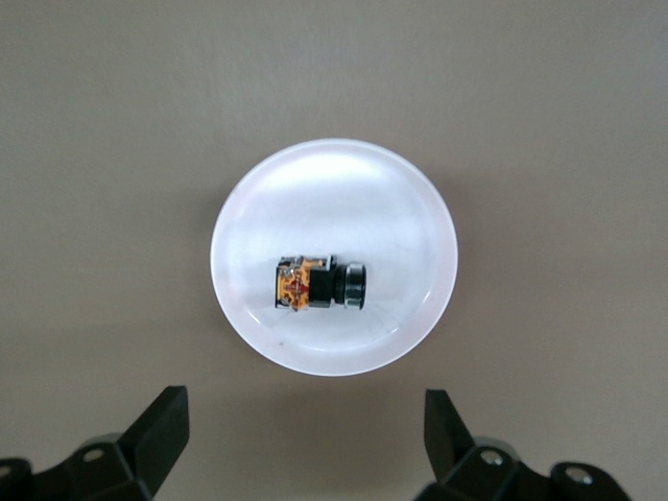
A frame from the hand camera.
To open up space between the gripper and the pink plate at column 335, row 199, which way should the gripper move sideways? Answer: Left
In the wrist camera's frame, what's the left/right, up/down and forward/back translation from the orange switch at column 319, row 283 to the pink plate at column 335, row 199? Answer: 11 millimeters right / 63 millimeters up / 15 millimeters forward
